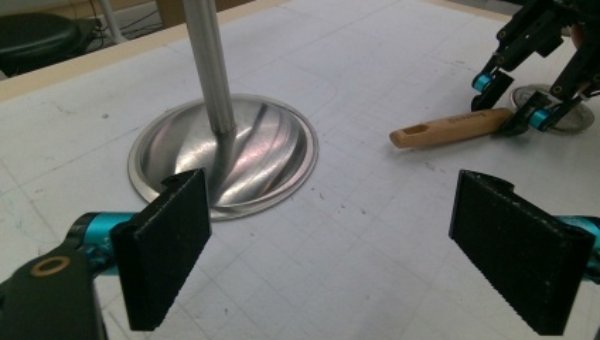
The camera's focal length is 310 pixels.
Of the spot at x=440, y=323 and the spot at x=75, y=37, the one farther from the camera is the spot at x=75, y=37.
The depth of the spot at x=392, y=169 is 238 mm.
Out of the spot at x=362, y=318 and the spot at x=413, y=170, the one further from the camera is the spot at x=413, y=170.
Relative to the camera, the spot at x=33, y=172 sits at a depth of 228 mm.
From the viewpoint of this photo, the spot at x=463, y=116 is 258 mm away.
